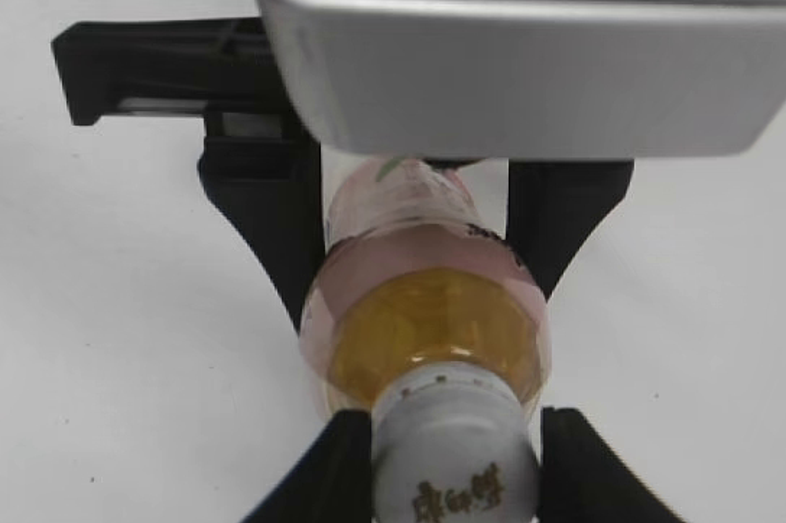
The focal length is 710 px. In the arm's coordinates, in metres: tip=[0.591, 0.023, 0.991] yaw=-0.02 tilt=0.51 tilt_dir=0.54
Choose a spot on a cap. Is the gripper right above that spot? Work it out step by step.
Cap: at (455, 481)
Going straight down, the gripper lands at: (459, 466)
Offset right in the picture ≈ -0.005 m
Offset up in the picture ≈ 0.001 m
Picture right, in the arm's axes = (cos(yaw), sin(yaw)) = (cos(-0.02), sin(-0.02)) = (1.000, -0.020)
Picture up, in the arm's axes = (-sin(yaw), cos(yaw)) = (0.020, 1.000)
Move = offset right × picture right + offset up × picture up = -0.005 × (1.000, -0.020) + 0.001 × (0.020, 1.000) = (-0.005, 0.001) m
Goal = tip + move = (0.591, 0.023) + (-0.005, 0.001) = (0.586, 0.024) m
Distance to move = √((-0.005)² + 0.001²) = 0.005 m
Lined up (within 0.02 m)? 0.005 < 0.02, so yes
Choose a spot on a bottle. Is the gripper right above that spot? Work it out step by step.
Bottle: at (426, 322)
Going straight down, the gripper lands at: (459, 466)
Offset right in the picture ≈ 0.001 m
Offset up in the picture ≈ 0.022 m
Picture right, in the arm's axes = (cos(yaw), sin(yaw)) = (cos(-0.02), sin(-0.02)) = (1.000, -0.020)
Picture up, in the arm's axes = (-sin(yaw), cos(yaw)) = (0.020, 1.000)
Move = offset right × picture right + offset up × picture up = 0.001 × (1.000, -0.020) + 0.022 × (0.020, 1.000) = (0.001, 0.022) m
Goal = tip + move = (0.591, 0.023) + (0.001, 0.022) = (0.592, 0.045) m
Distance to move = √(0.001² + 0.022²) = 0.022 m
Lined up (within 0.02 m)? 0.022 ≥ 0.02, so no
